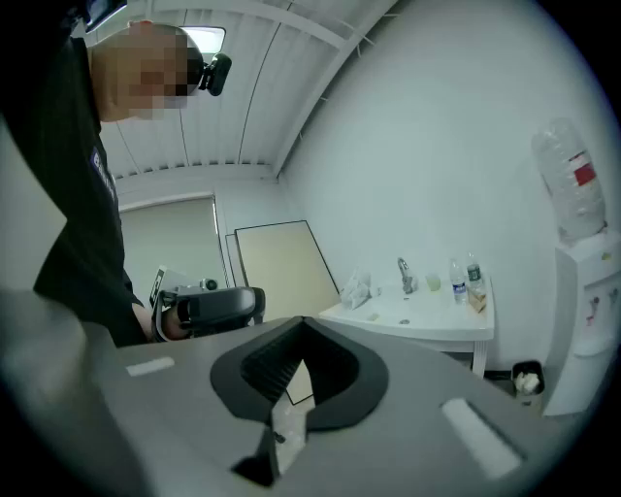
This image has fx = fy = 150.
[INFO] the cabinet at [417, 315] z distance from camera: 747 millimeters
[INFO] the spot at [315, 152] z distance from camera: 1526 millimeters
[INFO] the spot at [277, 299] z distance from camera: 1358 millimeters
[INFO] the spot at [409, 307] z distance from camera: 797 millimeters
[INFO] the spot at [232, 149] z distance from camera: 1677 millimeters
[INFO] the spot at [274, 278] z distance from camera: 1438 millimeters
